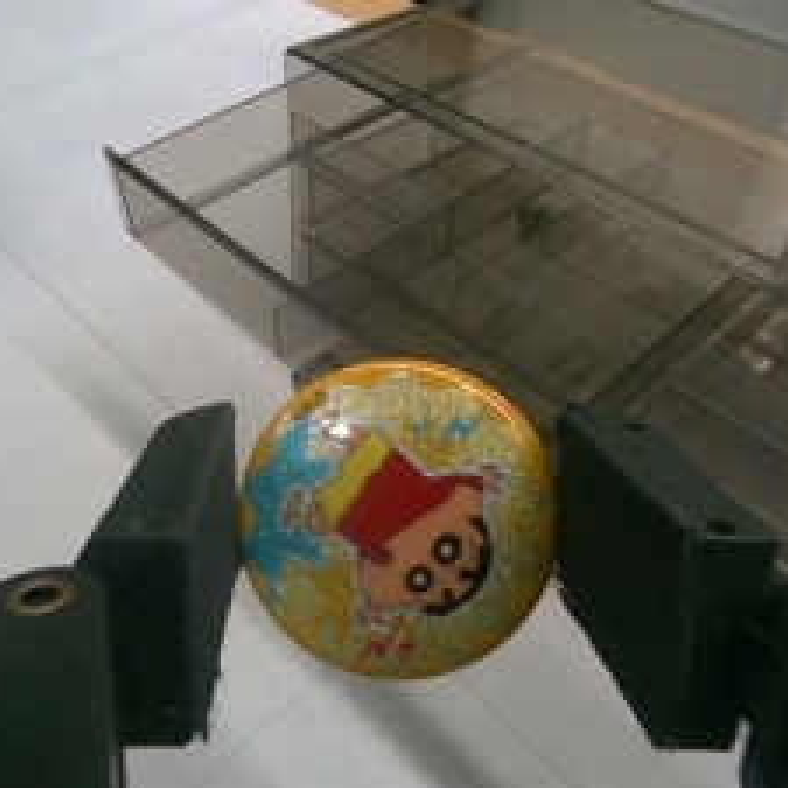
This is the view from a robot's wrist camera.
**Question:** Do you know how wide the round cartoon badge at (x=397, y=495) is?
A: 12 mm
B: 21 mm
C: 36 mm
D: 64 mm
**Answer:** C

